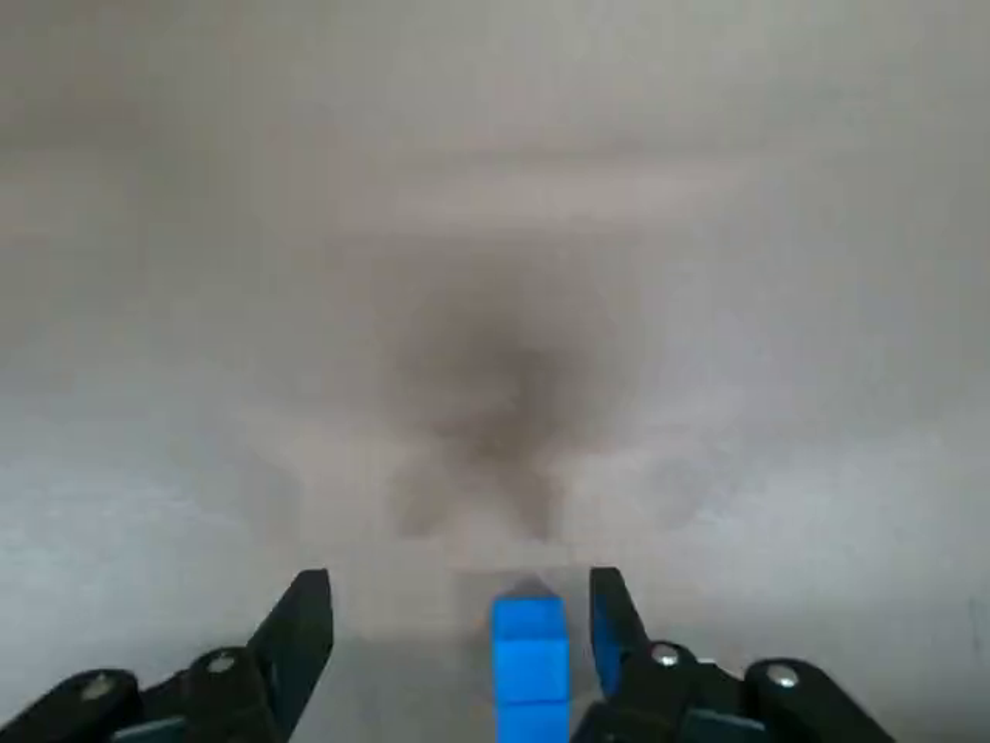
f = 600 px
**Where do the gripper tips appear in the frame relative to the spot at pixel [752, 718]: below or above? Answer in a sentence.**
The gripper tips appear above the spot at pixel [752, 718] in the frame.

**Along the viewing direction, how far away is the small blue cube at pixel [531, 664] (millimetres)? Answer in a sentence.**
The camera depth at the small blue cube at pixel [531, 664] is 158 mm.

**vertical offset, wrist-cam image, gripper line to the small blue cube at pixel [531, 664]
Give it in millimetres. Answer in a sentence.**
In the wrist view, the vertical jog that puts the tool tip in line with the small blue cube at pixel [531, 664] is 22 mm down.

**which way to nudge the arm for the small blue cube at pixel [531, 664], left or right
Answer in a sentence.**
The lateral correction needed for the small blue cube at pixel [531, 664] is to the right.

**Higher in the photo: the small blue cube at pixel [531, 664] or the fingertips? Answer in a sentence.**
In the photo, the fingertips appear higher than the small blue cube at pixel [531, 664].

